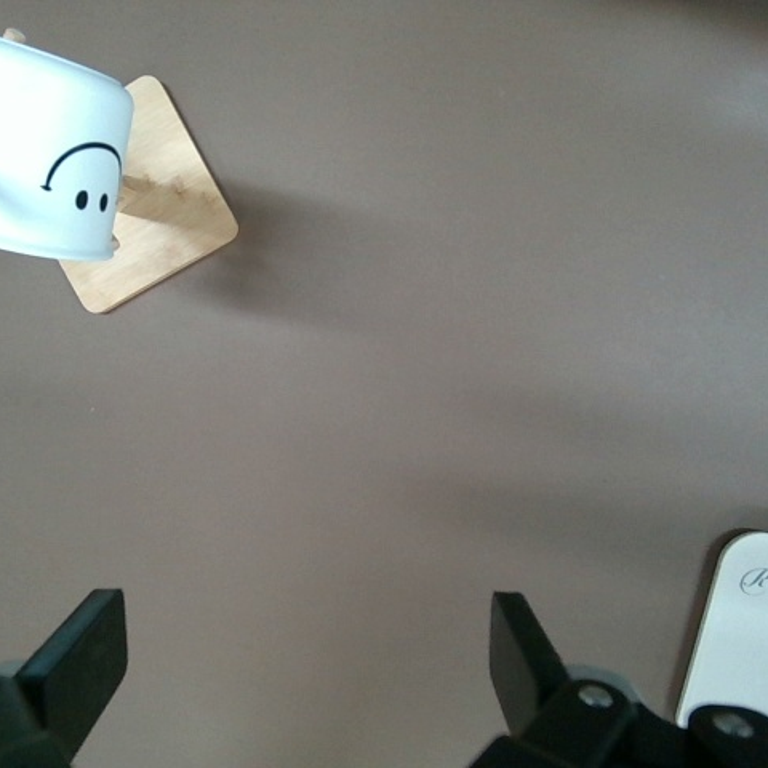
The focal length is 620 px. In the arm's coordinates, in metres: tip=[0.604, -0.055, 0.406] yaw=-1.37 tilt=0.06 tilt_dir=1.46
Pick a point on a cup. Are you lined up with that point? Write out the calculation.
Cup: at (24, 144)
Going straight down, the gripper lands at: (362, 426)
Offset right in the image ≈ -0.134 m
Offset up in the image ≈ 0.165 m
Image right, in the arm's axes = (cos(yaw), sin(yaw)) = (cos(-1.37), sin(-1.37)) = (0.199, -0.980)
Image up, in the arm's axes = (-sin(yaw), cos(yaw)) = (0.980, 0.199)
Move = offset right × image right + offset up × image up = -0.134 × (0.199, -0.980) + 0.165 × (0.980, 0.199) = (0.135, 0.164) m
Target = tip + move = (0.604, -0.055) + (0.135, 0.164) = (0.739, 0.109) m
Distance to move = √(0.135² + 0.164²) = 0.212 m
Lined up (within 0.02 m)? 0.212 ≥ 0.02, so no
